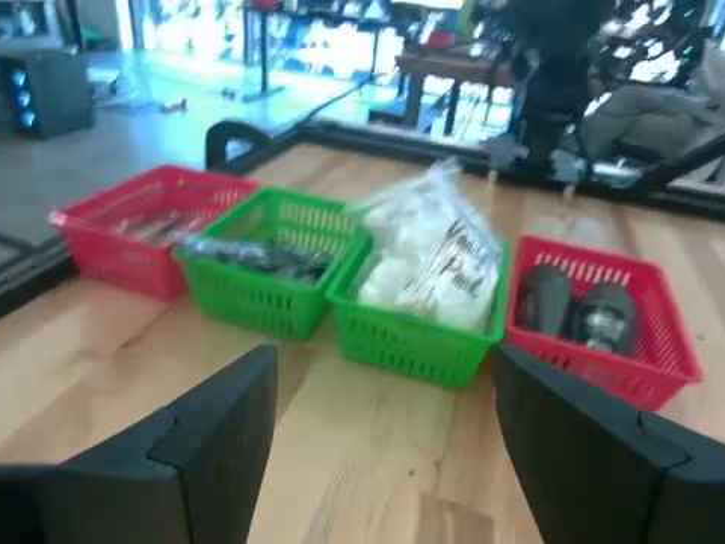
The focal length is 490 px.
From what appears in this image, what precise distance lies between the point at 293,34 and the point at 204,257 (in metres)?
4.744

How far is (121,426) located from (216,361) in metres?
0.074

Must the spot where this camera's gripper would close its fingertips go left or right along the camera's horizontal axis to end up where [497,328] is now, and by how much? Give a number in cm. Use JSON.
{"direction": "right", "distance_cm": 7.7}

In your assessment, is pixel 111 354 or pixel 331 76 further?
pixel 331 76

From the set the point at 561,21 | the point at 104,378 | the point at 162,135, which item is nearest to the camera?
the point at 104,378

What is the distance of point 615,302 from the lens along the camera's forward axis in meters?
0.371

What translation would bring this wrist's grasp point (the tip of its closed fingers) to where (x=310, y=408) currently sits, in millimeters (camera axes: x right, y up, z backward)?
(-40, -66, -197)

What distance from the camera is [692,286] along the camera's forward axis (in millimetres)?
500

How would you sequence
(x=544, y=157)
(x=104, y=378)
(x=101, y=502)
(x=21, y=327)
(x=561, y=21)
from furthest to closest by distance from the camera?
1. (x=544, y=157)
2. (x=561, y=21)
3. (x=21, y=327)
4. (x=104, y=378)
5. (x=101, y=502)

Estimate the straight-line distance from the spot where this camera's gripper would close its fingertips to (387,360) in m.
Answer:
0.230

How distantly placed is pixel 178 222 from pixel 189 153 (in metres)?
3.087

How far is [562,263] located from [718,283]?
0.218 meters

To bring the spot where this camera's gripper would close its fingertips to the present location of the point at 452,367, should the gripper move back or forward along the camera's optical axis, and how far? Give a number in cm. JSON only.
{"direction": "forward", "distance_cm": 21.1}

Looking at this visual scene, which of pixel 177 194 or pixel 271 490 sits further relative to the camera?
pixel 177 194

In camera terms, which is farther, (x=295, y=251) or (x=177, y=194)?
(x=177, y=194)

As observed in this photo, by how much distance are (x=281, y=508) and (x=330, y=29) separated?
15.478 ft

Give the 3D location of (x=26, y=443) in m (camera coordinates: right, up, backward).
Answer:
(-0.187, -0.095, -0.263)

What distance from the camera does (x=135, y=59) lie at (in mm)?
5079

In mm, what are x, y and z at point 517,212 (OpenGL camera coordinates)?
(196, 76, -626)

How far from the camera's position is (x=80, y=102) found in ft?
11.456

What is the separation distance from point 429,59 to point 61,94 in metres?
2.795

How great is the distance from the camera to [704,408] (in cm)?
34.5

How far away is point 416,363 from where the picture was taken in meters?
0.329

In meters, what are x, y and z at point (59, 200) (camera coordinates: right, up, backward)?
(-1.582, 0.375, -2.495)

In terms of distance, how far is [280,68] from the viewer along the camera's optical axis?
478.1 cm

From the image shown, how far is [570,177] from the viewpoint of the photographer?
0.693 metres

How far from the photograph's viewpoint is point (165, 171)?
490 millimetres
